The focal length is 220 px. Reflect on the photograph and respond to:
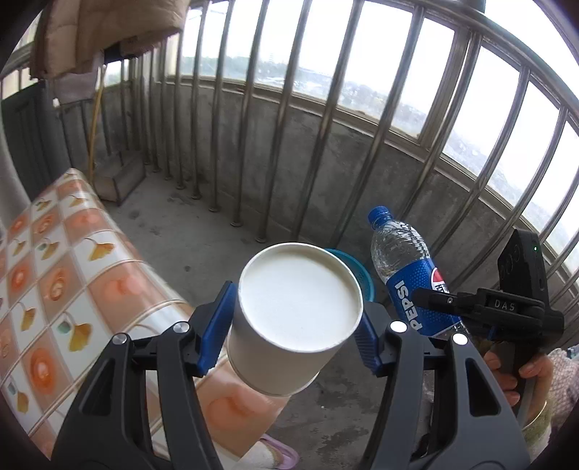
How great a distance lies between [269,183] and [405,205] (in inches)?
18.02

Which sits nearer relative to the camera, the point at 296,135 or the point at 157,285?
the point at 157,285

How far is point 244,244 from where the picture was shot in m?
0.926

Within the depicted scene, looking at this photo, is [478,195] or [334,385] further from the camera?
[334,385]

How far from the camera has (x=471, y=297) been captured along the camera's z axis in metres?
0.128

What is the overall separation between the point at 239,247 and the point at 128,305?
71.0 centimetres

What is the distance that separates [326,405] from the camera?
1.682 ft

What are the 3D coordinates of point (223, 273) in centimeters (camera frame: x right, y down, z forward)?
(-25.3, 16.1, 80.2)

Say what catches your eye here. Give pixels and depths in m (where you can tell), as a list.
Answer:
- bottle [409, 275]: 0.195 m
- orange flower-patterned cloth [65, 271]
- white paper cup [295, 322]: 0.076 m

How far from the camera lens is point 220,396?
15.7 cm

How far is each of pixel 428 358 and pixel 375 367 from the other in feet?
0.071

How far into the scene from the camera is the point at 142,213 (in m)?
0.930

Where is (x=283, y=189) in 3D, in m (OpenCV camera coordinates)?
(-0.032, -0.170, 0.929)

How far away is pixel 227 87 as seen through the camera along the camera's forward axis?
786 millimetres

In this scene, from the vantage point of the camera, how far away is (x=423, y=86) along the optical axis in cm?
49.9

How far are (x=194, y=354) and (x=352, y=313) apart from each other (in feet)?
0.208

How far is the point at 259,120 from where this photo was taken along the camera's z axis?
80.5cm

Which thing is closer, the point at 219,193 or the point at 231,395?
the point at 231,395
